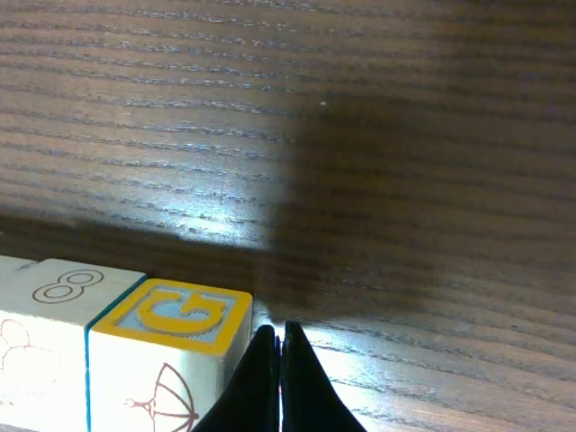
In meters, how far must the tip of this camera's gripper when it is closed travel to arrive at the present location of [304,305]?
0.016

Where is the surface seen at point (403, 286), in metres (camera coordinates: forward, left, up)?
(0.100, -0.029, -0.018)

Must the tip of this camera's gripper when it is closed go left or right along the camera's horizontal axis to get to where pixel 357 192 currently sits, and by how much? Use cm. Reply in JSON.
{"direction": "right", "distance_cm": 2.1}

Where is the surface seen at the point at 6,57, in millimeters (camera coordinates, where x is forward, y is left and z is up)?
(98, 74, 42)

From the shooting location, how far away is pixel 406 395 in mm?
106

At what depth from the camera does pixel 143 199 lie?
0.335ft

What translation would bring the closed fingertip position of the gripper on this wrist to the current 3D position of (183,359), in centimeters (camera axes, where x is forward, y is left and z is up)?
(-1.7, 1.7, 0.6)

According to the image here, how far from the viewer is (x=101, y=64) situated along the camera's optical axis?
0.313ft

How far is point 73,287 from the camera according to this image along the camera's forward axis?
0.307 ft

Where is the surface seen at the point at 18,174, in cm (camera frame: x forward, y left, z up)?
(10.5, 7.5, 1.2)

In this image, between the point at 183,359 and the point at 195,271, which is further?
the point at 195,271

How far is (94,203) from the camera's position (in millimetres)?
104

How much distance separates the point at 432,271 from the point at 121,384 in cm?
7.6

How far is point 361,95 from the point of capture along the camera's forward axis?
0.091m

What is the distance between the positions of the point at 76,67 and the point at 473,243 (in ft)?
0.355

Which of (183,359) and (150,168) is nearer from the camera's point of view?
(183,359)

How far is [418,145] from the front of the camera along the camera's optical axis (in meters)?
0.092

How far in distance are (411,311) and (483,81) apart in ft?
0.188

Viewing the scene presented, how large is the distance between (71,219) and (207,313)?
0.162 feet

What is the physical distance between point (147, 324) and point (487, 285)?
3.19 inches

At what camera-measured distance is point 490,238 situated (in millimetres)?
95

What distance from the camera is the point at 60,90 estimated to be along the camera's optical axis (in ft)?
0.322
